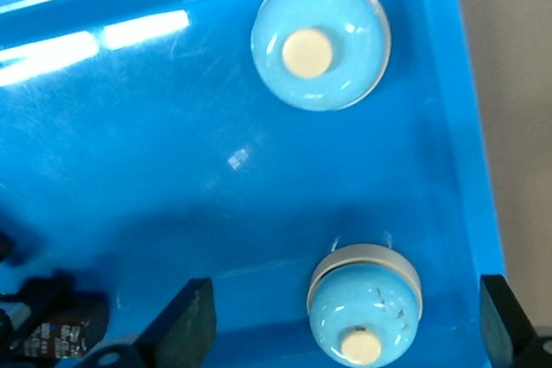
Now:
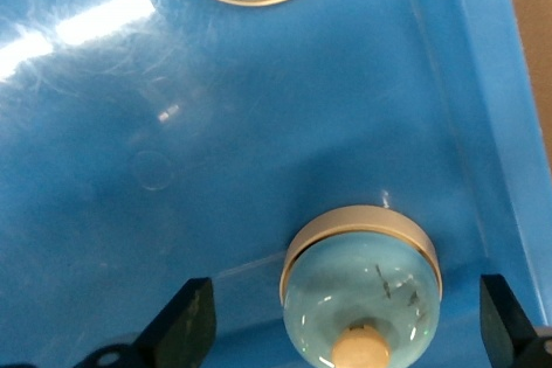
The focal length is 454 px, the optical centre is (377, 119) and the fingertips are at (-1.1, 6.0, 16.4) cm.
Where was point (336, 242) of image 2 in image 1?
[351, 269]
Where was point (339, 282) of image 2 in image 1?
[351, 297]
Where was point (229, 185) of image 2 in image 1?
[281, 219]
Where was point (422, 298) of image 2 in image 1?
[406, 314]
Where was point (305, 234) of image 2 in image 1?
[330, 260]
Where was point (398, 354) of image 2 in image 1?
[386, 351]
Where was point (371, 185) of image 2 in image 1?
[380, 229]
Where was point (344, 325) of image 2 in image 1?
[351, 327]
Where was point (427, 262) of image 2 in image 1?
[413, 289]
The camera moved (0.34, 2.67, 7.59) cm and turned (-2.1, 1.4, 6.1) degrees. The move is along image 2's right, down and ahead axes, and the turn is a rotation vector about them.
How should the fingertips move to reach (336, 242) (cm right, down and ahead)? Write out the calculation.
In image 1: (351, 269)
Lens distortion: small
Without the rotation = (351, 269) rotated by (2.1, -1.4, -6.1) degrees = (355, 253)
Parallax in x = 355 - 336 = 19 px
Pixels from centre = 355 - 377 = -22 px
Depth = (focal length · move right - pixels from centre · move ahead) / parallax = (454 · 0.34 - (-22) · 7.59) / 19 = (154.36 - (-166.98)) / 19 = 321.34 / 19 = 16.9 cm
Right of the camera = (x - centre x) · depth / focal length = (336 - 377) · 16.9 / 454 = -1.5 cm
Down from the camera = (y - centre y) · depth / focal length = (242 - 119) · 16.9 / 454 = 4.6 cm
Offset = (right, down, depth) - fingertips = (-1.5, 4.6, 16.9) - (-1.1, 6.0, 16.4) = (-0.4, -1.4, 0.5) cm
Is that point where the fingertips would close? maybe
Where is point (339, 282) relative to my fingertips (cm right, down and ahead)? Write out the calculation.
In image 1: (351, 297)
Lens distortion: small
Without the rotation = (351, 297) rotated by (2.1, -1.4, -6.1) degrees = (358, 281)
Parallax in x = 358 - 339 = 19 px
Pixels from centre = 358 - 377 = -19 px
Depth = (focal length · move right - pixels from centre · move ahead) / parallax = (454 · 0.34 - (-19) · 7.59) / 19 = (154.36 - (-144.21)) / 19 = 298.57 / 19 = 15.7 cm
Right of the camera = (x - centre x) · depth / focal length = (339 - 377) · 15.7 / 454 = -1.3 cm
Down from the camera = (y - centre y) · depth / focal length = (282 - 119) · 15.7 / 454 = 5.6 cm
Offset = (right, down, depth) - fingertips = (-1.3, 5.6, 15.7) - (-1.1, 6.0, 16.4) = (-0.2, -0.4, -0.7) cm
Is that point where the fingertips would close? yes
